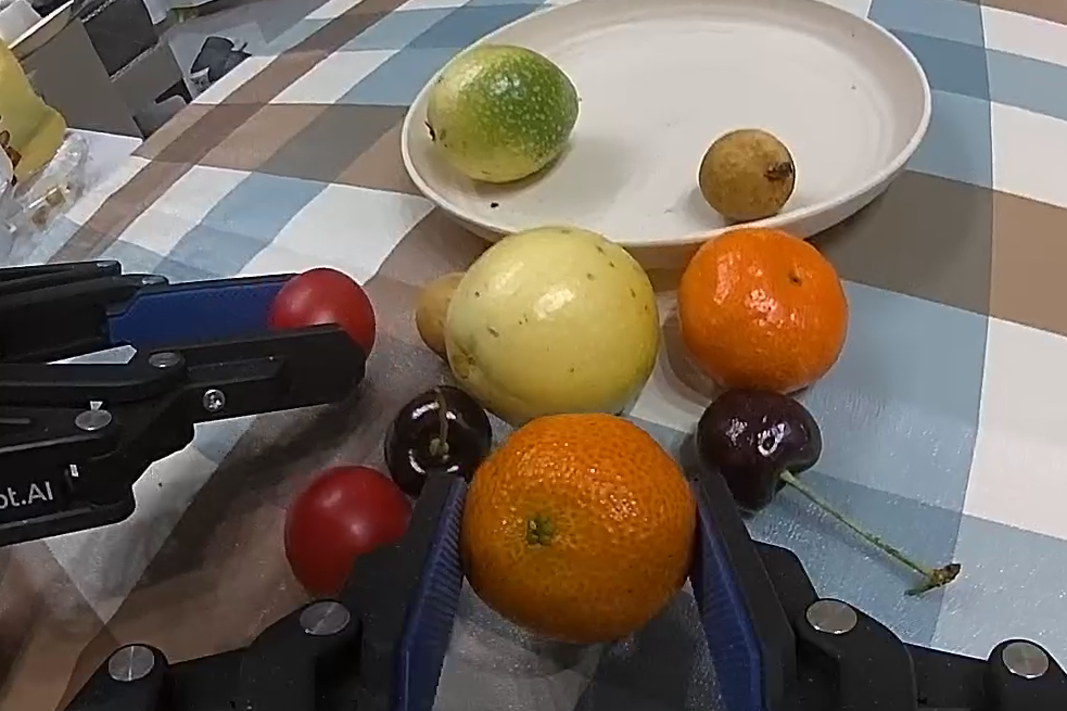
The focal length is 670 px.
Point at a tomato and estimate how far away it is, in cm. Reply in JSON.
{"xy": [346, 511], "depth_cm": 12.8}
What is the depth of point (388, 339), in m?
0.204
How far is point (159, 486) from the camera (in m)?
0.182
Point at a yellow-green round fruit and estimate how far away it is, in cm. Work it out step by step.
Location: (551, 320)
Opposite edges: (446, 336), (658, 310)
Apparent span = √((658 - 446)² + (336 - 310)²) = 214 px
True span ≈ 4.6 cm
Distance from the camera = focal length × true span / apparent span = 670 × 4.6 / 214 = 14.4 cm
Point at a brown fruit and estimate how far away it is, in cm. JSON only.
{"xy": [745, 168], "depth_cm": 17.7}
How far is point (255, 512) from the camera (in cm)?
16.9
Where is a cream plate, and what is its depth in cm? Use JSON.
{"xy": [696, 61], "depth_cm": 26.6}
